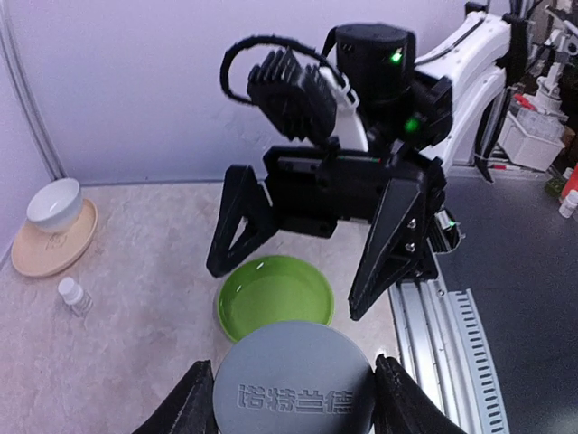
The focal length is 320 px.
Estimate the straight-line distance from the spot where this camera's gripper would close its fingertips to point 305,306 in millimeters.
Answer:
321

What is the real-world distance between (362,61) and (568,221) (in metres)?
0.651

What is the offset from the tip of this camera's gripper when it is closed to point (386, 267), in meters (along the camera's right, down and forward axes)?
(0.057, -0.021, 0.090)

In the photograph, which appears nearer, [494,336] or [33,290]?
[494,336]

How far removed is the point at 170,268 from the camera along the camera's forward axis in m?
0.459

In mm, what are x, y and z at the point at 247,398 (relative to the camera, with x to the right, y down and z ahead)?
(-13, 53, 83)

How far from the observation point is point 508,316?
0.379m

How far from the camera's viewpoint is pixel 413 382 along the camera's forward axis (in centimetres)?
7.3

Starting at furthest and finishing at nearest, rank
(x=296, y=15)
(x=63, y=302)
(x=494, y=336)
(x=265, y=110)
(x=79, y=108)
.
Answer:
(x=79, y=108)
(x=296, y=15)
(x=63, y=302)
(x=494, y=336)
(x=265, y=110)

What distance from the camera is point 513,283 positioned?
1.375 ft

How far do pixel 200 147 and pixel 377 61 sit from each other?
510 millimetres

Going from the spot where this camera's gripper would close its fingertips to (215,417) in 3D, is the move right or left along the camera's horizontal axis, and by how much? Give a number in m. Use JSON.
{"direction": "left", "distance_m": 0.023}

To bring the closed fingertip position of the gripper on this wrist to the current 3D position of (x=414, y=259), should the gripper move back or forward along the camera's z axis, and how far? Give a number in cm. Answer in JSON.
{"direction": "forward", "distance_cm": 9.7}

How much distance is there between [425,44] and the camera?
18.99 inches

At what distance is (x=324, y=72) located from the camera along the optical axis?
0.515 feet

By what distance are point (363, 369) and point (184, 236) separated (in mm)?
462

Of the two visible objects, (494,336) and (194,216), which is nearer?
(494,336)

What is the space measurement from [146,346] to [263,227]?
26.9 centimetres

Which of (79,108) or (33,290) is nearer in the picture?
(33,290)

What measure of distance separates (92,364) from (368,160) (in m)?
0.416

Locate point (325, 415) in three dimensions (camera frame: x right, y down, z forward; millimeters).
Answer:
(10, 58, 82)

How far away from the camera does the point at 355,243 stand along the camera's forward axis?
0.494 m

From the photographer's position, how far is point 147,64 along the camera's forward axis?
511 mm

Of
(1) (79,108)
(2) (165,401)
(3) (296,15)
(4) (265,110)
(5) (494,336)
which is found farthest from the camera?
(1) (79,108)

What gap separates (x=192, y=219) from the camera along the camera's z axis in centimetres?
53.5

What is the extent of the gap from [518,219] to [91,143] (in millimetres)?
936

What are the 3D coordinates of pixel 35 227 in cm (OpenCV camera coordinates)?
(-50.3, 2.0, 49.1)
